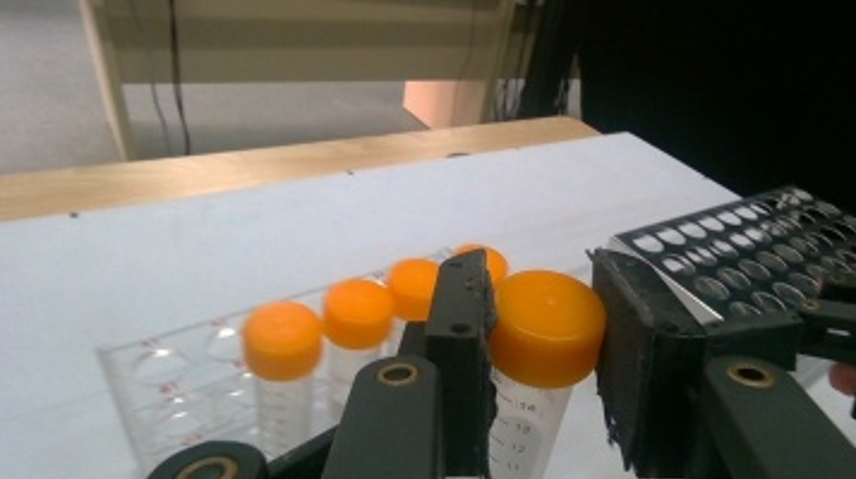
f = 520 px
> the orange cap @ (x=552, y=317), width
0.8 inches
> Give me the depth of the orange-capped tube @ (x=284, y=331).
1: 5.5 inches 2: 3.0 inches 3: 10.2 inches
1
